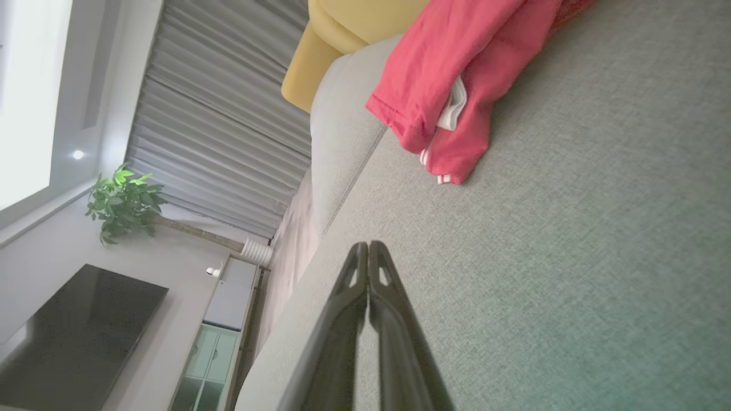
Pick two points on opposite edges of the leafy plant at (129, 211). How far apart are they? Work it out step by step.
Actual size ≈ 64.8 cm
Endpoints: (111, 176), (140, 232)
Apparent size = √((140 - 111)² + (232 - 176)²) = 63 px
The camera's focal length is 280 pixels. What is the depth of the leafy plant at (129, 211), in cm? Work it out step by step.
Depth = focal length · actual size / apparent size = 280 · 64.8 / 63 = 288.0 cm
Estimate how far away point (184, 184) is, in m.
3.719
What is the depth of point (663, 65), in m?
0.121
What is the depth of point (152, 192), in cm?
294.2
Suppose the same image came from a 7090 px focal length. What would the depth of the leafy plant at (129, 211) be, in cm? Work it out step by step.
Depth = focal length · actual size / apparent size = 7090 · 64.8 / 63 = 7292.6 cm
